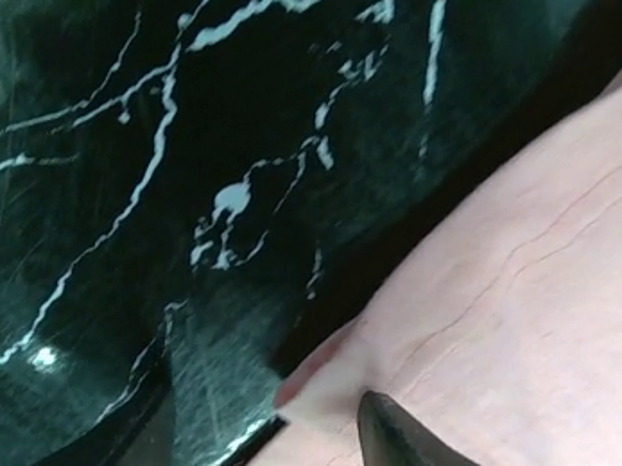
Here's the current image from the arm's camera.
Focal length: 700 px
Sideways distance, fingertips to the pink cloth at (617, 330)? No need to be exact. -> 8 cm to the right
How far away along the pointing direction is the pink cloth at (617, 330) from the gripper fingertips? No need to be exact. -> 2 cm
